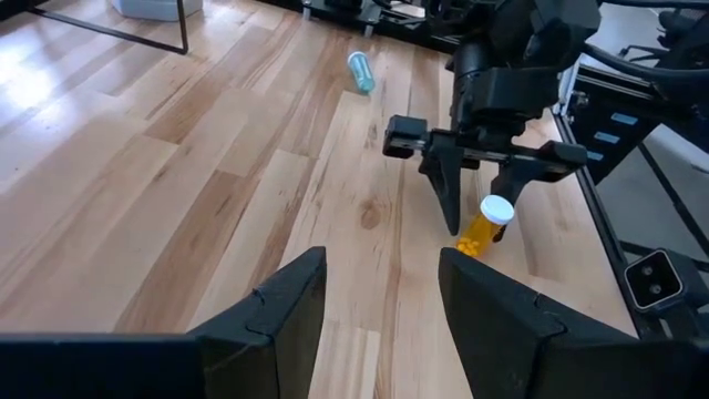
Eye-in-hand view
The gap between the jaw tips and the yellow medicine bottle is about 20.6 cm.
